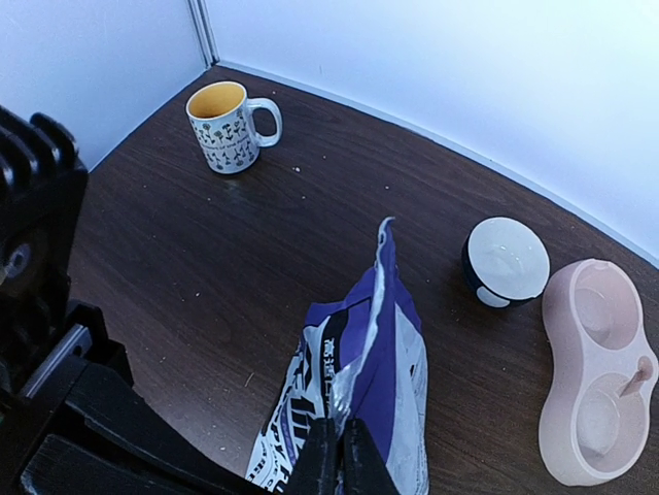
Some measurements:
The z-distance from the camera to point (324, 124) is 58.1 cm.
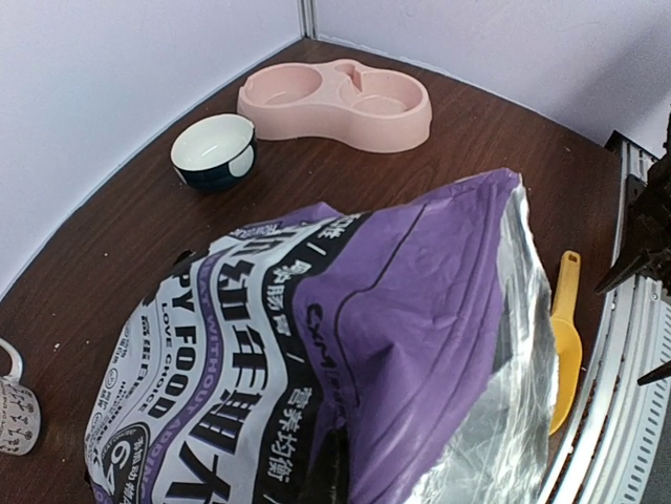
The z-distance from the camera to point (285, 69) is 52.2 cm.
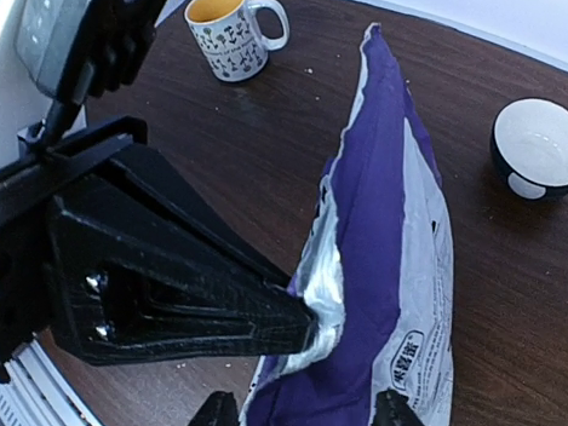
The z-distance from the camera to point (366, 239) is 13.1 cm.
